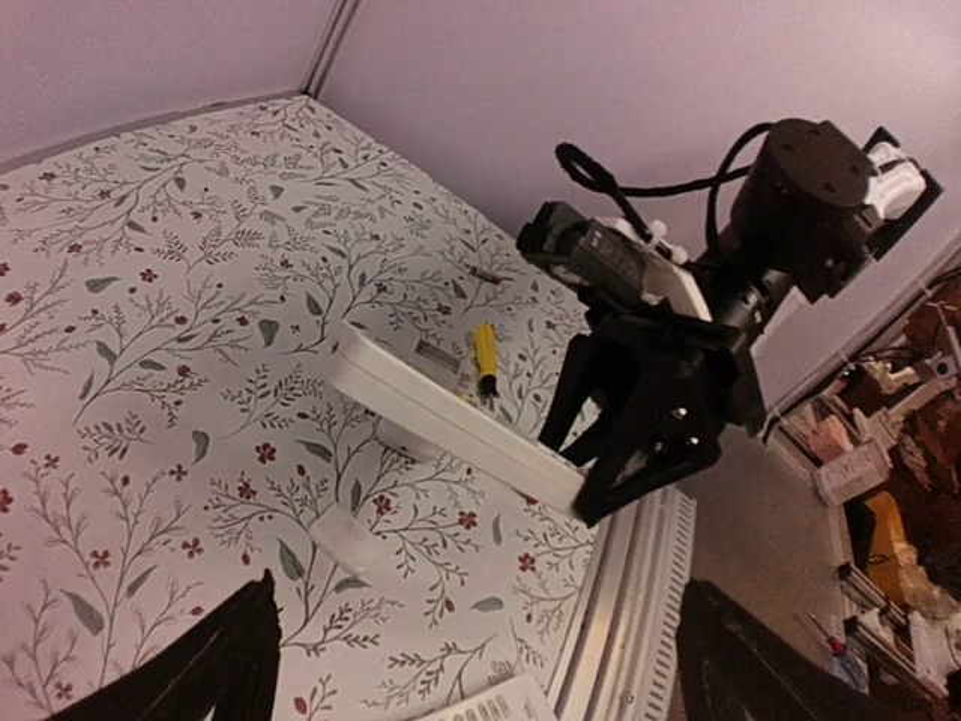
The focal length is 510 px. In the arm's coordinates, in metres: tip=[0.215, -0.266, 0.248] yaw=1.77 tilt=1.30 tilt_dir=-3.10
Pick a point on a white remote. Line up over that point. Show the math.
White remote: at (515, 699)
Where the gripper would land: (273, 703)
Gap right in the picture ≈ 0.159 m
Gap up in the picture ≈ 0.022 m
Picture right, in the arm's axes = (cos(yaw), sin(yaw)) = (cos(1.77), sin(1.77)) = (-0.198, 0.980)
Picture up, in the arm's axes = (-sin(yaw), cos(yaw)) = (-0.980, -0.198)
Move = gap right × picture right + gap up × picture up = 0.159 × (-0.198, 0.980) + 0.022 × (-0.980, -0.198) = (-0.053, 0.151) m
Goal = tip + move = (0.215, -0.266) + (-0.053, 0.151) = (0.162, -0.115) m
Length of the move = √((-0.053)² + 0.151²) = 0.160 m
Lined up to begin with (within 0.02 m)? 0.160 ≥ 0.02, so no
